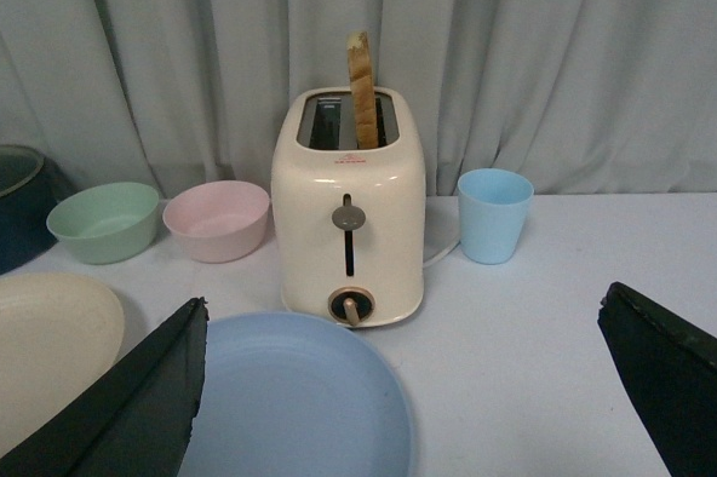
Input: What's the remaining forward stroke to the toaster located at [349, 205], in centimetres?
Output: 22.8
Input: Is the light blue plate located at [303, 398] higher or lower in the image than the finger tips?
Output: lower
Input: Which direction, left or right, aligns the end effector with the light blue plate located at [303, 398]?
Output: left
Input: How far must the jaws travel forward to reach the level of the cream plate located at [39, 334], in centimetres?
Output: 23.2
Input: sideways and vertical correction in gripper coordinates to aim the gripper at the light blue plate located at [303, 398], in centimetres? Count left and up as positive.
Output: 4.1, -25.5
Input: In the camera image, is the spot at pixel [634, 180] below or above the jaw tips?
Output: above
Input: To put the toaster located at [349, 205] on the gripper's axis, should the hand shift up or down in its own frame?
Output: down
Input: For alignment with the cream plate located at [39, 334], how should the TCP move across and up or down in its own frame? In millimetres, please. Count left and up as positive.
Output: 285, -258
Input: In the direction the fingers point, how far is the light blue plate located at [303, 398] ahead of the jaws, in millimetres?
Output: 166
